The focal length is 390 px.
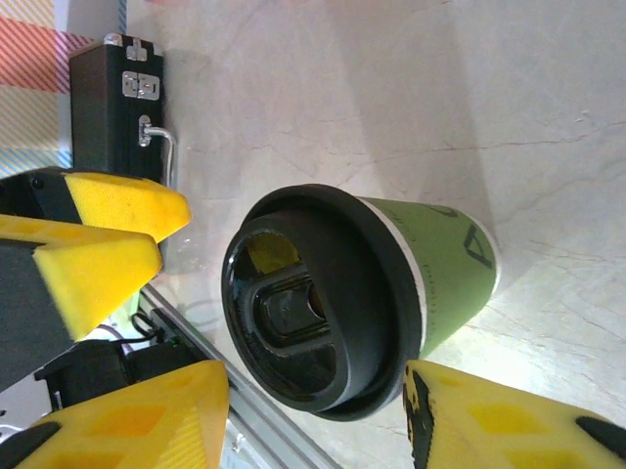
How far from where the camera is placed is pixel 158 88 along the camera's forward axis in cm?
45.9

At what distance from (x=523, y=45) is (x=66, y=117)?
0.641 metres

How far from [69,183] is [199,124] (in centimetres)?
24.3

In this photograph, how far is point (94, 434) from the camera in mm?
61

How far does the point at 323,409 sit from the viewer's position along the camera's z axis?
0.406ft

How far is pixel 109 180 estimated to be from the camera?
202 millimetres

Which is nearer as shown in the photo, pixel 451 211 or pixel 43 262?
pixel 43 262

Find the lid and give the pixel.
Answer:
(313,303)

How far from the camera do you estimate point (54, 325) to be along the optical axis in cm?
12.5

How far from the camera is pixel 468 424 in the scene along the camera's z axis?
6.2 centimetres

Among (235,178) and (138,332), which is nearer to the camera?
(235,178)

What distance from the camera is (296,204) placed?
14.1 cm

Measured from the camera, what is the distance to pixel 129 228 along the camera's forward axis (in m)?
0.205

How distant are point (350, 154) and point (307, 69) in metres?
0.080

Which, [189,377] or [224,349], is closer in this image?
[189,377]

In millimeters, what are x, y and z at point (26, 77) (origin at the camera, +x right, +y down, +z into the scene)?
(-407, -229, 550)

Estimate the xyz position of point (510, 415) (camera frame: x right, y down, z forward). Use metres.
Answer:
(0.036, 0.033, 0.069)

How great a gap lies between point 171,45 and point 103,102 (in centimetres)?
10.4
